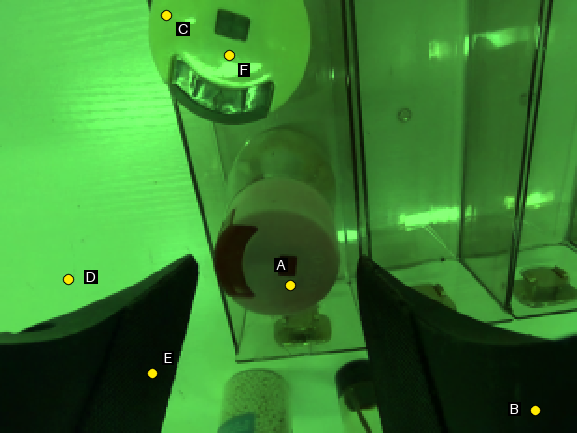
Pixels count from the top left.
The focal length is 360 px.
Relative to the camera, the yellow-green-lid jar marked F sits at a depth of 10.3 centimetres.
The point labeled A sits 13.4 centimetres from the camera.
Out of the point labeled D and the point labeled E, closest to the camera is the point labeled E.
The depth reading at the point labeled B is 4.4 centimetres.
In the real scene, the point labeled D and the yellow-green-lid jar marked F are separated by 23.0 centimetres, point to point.
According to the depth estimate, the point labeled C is 9.9 centimetres from the camera.
